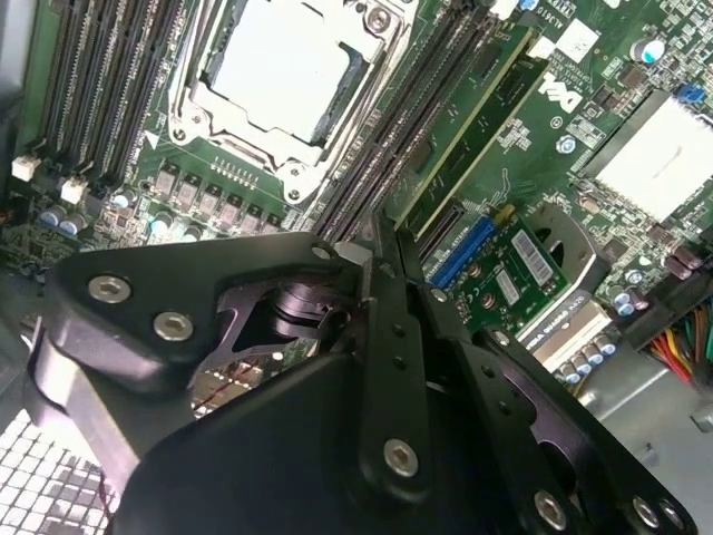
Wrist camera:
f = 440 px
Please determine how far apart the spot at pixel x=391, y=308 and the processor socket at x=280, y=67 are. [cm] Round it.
The segment joining the spot at pixel x=391, y=308 and the processor socket at x=280, y=67 has a length of 12 centimeters.
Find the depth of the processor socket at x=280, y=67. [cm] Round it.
Measured from the camera, the processor socket at x=280, y=67 is 17 centimeters away.
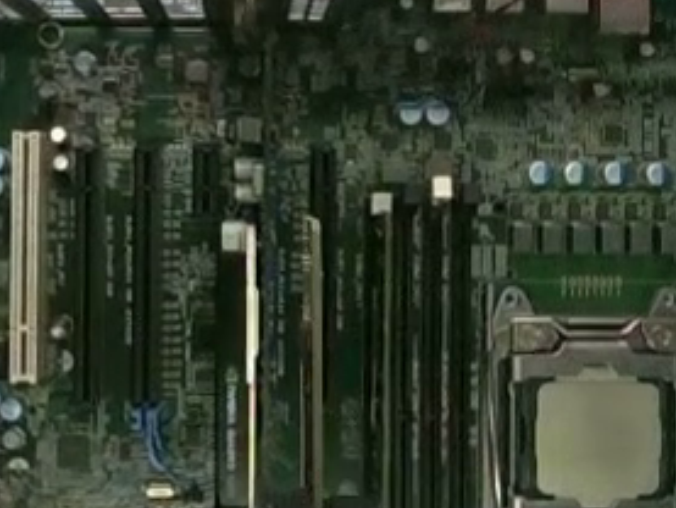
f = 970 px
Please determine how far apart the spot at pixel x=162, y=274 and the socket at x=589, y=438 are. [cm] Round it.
The segment joining the spot at pixel x=162, y=274 and the socket at x=589, y=438 has a length of 16 centimeters.
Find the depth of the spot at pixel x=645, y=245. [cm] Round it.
Measured from the camera, the spot at pixel x=645, y=245 is 35 centimeters away.
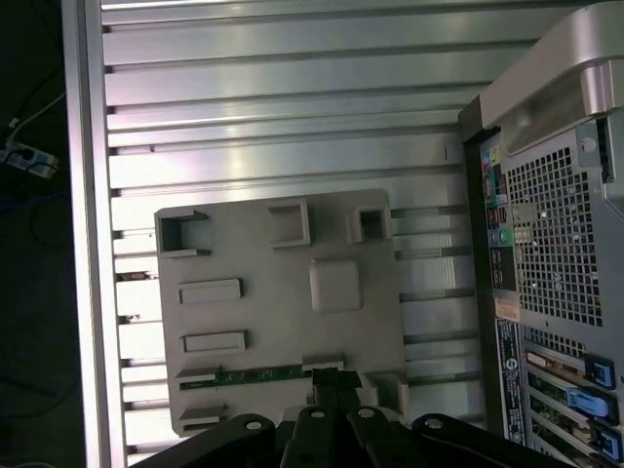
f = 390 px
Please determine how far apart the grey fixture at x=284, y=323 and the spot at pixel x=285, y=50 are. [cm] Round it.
The segment joining the grey fixture at x=284, y=323 and the spot at pixel x=285, y=50 has a length of 26 centimeters.
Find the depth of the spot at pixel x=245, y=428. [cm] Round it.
Measured from the camera, the spot at pixel x=245, y=428 is 10 centimeters away.
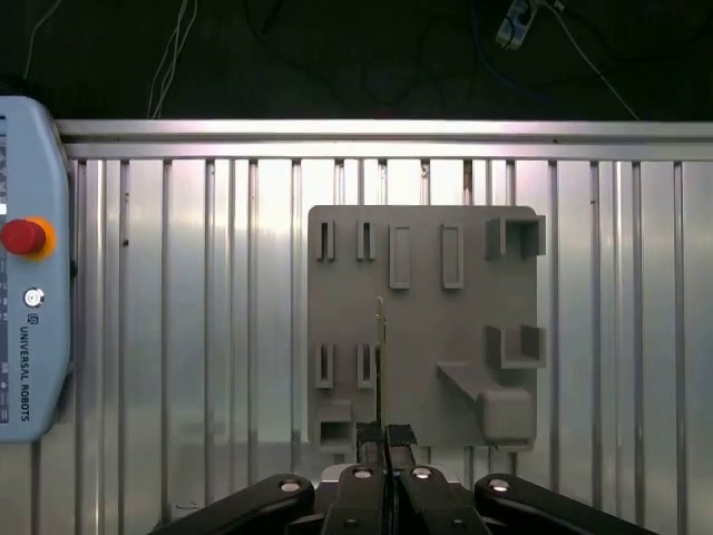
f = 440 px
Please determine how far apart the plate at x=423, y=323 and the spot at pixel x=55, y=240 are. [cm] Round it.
The segment joining the plate at x=423, y=323 and the spot at pixel x=55, y=240 has a length of 33 centimeters.
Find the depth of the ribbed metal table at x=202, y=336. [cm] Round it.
Measured from the camera, the ribbed metal table at x=202, y=336 is 40 centimeters away.
